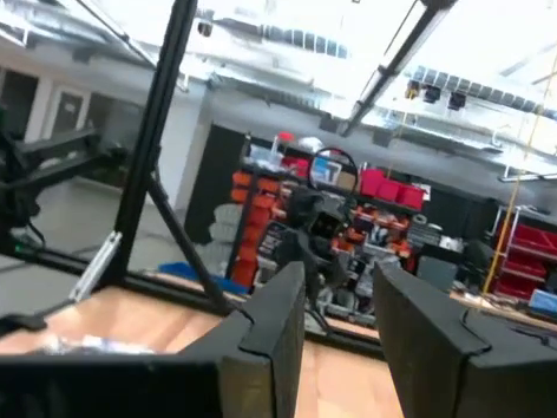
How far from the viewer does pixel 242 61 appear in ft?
14.865

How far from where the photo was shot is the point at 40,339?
0.519 metres

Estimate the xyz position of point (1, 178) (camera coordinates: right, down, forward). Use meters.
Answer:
(-0.526, -0.057, 0.751)

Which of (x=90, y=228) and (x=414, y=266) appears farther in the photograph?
(x=90, y=228)

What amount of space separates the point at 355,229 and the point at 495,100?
2.879m

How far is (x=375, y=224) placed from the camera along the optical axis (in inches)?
92.06

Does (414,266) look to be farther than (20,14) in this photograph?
No

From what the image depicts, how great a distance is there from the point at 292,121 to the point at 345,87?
794mm

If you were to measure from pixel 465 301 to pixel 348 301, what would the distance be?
2.240ft

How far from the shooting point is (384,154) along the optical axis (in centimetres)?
481.3

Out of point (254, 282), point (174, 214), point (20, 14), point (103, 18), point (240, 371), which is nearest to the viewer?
point (240, 371)

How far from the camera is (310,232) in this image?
61.3 cm

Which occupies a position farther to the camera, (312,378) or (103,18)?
(103,18)

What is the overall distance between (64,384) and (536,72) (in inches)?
192.75

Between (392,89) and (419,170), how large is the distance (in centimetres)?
109.2

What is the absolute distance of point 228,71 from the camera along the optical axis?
4.781 metres

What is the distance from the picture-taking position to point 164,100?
773 mm

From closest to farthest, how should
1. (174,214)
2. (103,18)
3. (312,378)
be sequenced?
(312,378) < (174,214) < (103,18)

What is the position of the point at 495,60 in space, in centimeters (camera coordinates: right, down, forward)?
(229.2, -156.8, 388.5)

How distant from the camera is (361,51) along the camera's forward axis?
4087 millimetres

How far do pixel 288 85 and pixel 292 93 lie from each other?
112 millimetres

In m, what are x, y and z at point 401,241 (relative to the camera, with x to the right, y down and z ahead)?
(0.797, 0.210, 2.416)

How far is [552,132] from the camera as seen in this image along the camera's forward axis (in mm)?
4286
